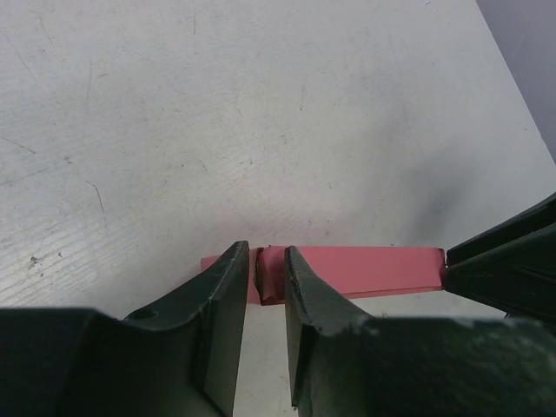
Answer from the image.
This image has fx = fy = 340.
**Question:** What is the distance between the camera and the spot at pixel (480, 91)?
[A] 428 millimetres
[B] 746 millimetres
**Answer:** [A]

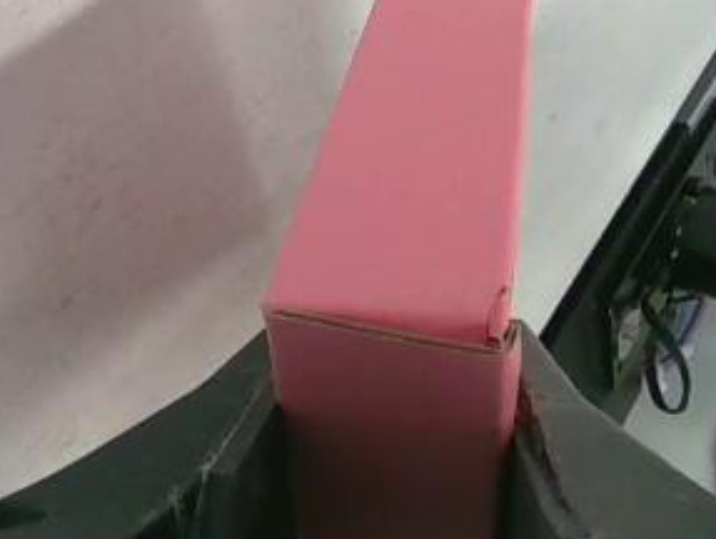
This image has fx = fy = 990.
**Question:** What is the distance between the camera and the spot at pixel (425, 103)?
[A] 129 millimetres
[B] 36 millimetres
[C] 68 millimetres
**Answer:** [A]

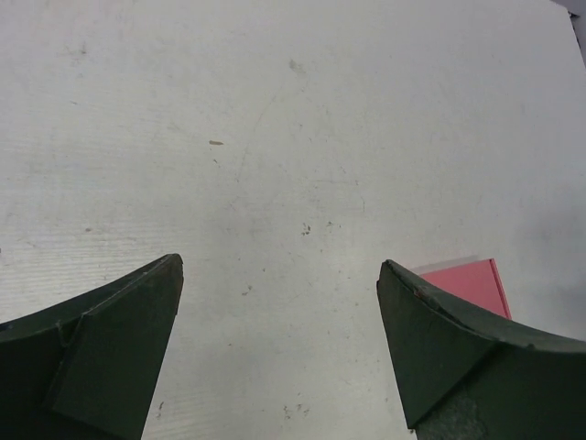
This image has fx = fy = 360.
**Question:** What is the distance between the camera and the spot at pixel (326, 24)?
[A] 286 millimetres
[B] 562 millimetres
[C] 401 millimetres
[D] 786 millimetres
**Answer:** [C]

